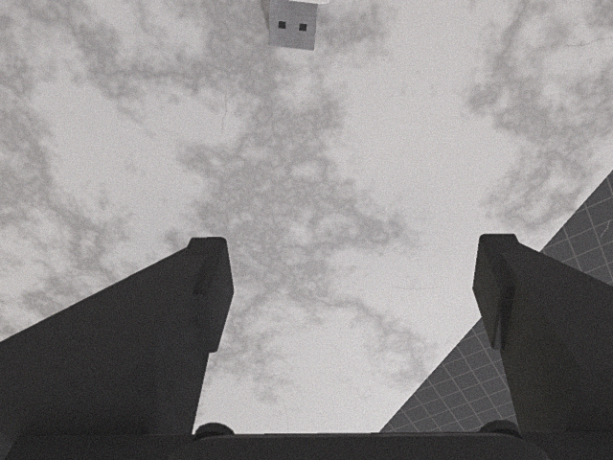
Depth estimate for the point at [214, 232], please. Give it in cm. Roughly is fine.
18 centimeters
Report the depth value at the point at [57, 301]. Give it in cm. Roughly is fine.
20 centimeters
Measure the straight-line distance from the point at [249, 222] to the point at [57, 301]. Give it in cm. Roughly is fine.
8 centimeters
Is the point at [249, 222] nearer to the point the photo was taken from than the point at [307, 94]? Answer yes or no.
No
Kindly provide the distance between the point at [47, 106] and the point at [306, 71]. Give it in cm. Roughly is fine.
7 centimeters
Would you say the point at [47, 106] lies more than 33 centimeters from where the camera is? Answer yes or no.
No
